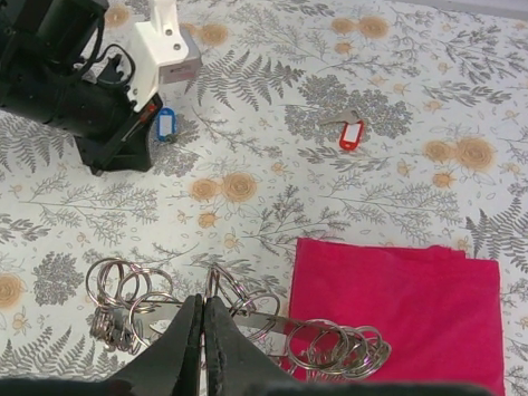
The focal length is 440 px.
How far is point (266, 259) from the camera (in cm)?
48.0
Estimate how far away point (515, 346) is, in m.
0.435
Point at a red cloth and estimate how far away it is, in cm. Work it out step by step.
Pixel: (432, 299)
Endpoints: (292, 295), (501, 329)
Apparent span = √((501 − 292)² + (329 − 295)²) = 212 px
Real span ≈ 20.4 cm
Distance from the camera = focal length × real span ÷ apparent span = 440 × 20.4 ÷ 212 = 42.3 cm
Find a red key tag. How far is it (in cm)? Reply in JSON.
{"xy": [353, 132], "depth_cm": 52.9}
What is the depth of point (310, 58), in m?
0.574
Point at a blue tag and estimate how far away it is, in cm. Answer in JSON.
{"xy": [170, 118], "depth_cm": 54.4}
